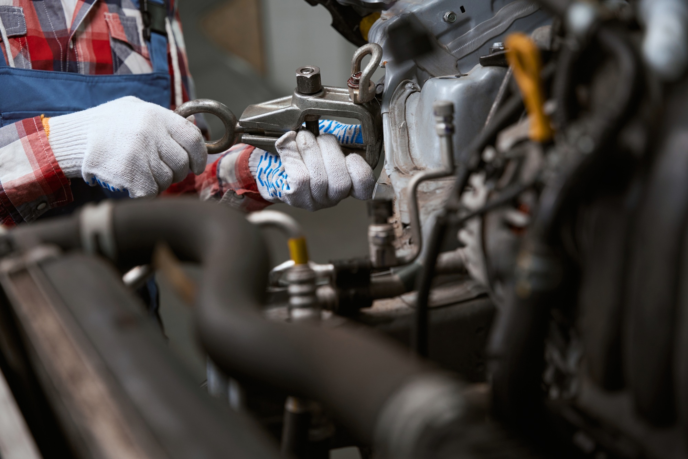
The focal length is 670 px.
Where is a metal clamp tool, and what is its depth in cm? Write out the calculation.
Pixel: (302, 110)
Endpoints: (174, 112), (375, 99)
Size in the image = √((375 - 174)² + (112 - 99)²) = 201 px
Real size ≈ 26.0 cm
Distance = focal length × real size / size in the image = 670 × 26.0 / 201 = 86.7 cm
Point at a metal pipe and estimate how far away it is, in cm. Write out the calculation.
Pixel: (426, 175)
Endpoints: (405, 263), (450, 102)
Size in the image = √((450 - 405)² + (263 - 102)²) = 167 px
Real size ≈ 14.7 cm
Distance = focal length × real size / size in the image = 670 × 14.7 / 167 = 59.0 cm
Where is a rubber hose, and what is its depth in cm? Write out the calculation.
Pixel: (240, 306)
Endpoints: (20, 227), (384, 399)
Size in the image = √((384 - 20)² + (399 - 227)²) = 403 px
Real size ≈ 26.6 cm
Distance = focal length × real size / size in the image = 670 × 26.6 / 403 = 44.2 cm
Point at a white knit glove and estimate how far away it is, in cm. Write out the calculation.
Pixel: (128, 147)
Endpoints: (48, 140), (206, 154)
Size in the image = √((206 - 48)² + (154 - 140)²) = 159 px
Real size ≈ 20.3 cm
Distance = focal length × real size / size in the image = 670 × 20.3 / 159 = 85.5 cm
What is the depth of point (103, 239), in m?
0.500
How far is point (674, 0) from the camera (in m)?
0.417
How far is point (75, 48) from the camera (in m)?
0.977
